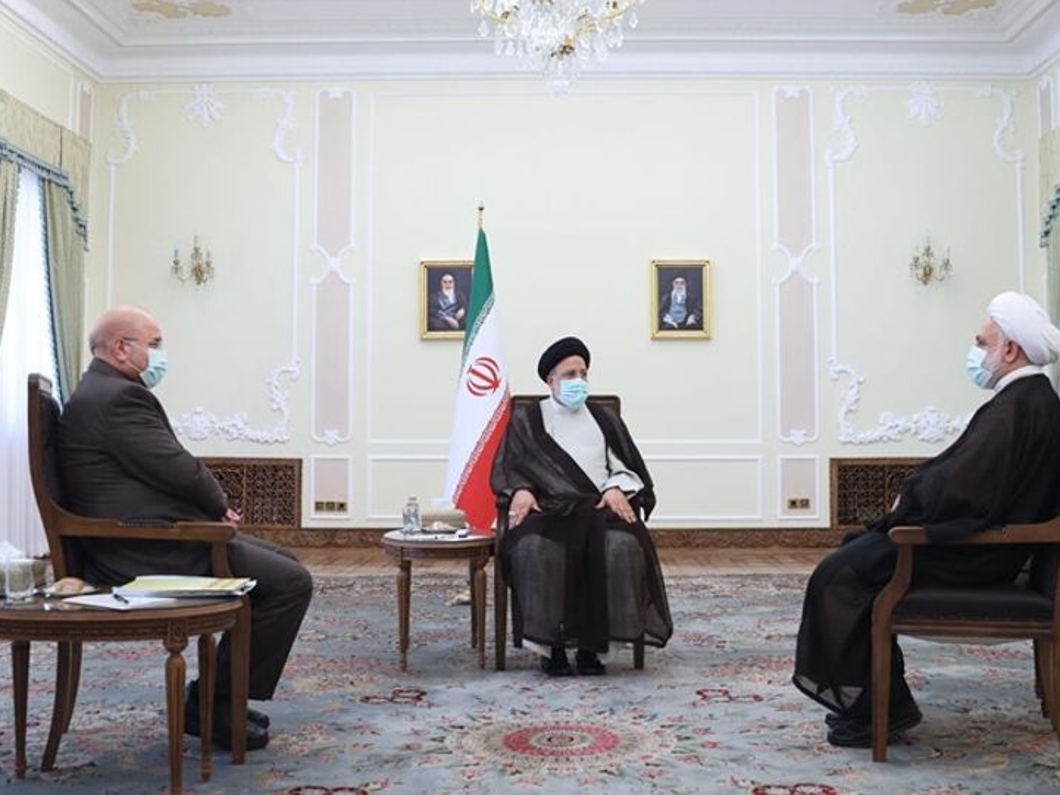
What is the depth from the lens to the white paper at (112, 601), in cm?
276.4
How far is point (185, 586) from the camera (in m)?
2.934
